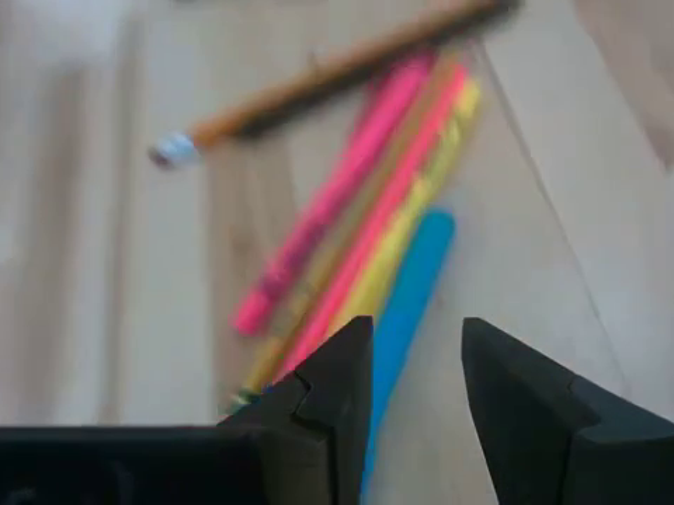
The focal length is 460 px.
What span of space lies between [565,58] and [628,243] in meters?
0.09

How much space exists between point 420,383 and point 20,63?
0.889ft

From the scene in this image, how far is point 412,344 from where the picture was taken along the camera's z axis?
15.1cm

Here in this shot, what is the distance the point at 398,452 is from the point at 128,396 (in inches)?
3.86

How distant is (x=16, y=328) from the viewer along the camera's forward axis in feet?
0.63

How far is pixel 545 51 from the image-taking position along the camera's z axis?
0.19 meters

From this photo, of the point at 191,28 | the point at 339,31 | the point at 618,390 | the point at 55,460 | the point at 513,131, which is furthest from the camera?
the point at 191,28

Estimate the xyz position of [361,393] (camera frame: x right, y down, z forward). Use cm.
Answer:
(0.5, 2.5, 8.1)

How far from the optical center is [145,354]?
17.3cm

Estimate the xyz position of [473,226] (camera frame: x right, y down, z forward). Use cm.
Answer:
(5.0, -0.9, 16.3)

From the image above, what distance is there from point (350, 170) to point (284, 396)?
0.12 meters

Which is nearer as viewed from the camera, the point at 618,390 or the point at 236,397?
the point at 618,390

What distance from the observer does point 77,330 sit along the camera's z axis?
0.603 ft

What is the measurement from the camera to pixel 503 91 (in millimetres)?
183

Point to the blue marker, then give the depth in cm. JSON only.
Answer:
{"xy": [405, 312], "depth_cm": 14.5}

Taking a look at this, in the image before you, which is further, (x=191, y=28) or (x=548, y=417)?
(x=191, y=28)

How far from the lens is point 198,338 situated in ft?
0.56

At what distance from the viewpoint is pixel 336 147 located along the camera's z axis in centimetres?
19.0
